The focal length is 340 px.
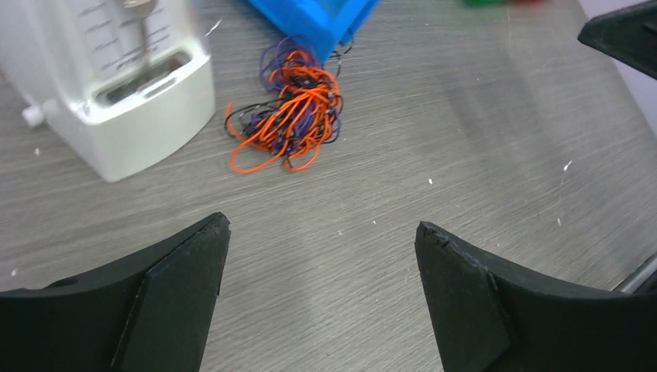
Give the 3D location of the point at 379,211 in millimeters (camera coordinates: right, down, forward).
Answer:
(44, 21, 293)

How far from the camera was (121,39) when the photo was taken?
0.155m

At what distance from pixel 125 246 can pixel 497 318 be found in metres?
0.213

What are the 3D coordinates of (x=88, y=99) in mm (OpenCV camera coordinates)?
(-119, -43, 164)

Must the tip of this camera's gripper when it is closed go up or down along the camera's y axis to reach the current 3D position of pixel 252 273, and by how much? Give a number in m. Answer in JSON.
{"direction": "down", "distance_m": 0.042}

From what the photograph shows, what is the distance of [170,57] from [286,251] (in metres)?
0.148

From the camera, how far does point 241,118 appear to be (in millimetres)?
268

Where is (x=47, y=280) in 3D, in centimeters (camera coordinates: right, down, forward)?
(-16.0, 5.3, 18.9)

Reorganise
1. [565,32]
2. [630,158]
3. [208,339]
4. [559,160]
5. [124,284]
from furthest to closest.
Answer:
[565,32]
[630,158]
[559,160]
[208,339]
[124,284]

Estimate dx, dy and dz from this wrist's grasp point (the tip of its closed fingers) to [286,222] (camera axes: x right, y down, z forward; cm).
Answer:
(-2.9, 0.9, 10.7)

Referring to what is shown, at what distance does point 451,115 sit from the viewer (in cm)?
36.9

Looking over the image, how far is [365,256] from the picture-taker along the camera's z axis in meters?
0.274

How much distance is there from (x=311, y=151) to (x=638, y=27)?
0.244 meters

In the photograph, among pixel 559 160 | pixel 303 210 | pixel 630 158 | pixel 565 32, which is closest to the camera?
pixel 303 210

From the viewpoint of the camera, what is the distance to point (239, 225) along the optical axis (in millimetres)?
242

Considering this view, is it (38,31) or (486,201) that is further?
(486,201)

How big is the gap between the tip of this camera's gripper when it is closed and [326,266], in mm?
117

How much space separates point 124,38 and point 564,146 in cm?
50.0

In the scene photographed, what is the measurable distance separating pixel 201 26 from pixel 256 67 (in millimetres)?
54

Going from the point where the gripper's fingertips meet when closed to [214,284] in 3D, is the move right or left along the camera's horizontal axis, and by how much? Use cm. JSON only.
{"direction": "left", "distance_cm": 4.1}

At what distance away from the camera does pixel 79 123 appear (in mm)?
168

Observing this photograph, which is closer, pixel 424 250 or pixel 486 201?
pixel 424 250

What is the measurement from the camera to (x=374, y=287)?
0.884 feet

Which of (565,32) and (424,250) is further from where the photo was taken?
(565,32)

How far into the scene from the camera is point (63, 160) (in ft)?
0.688

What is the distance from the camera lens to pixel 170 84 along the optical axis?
185 millimetres

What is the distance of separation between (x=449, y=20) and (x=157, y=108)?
1.256 feet
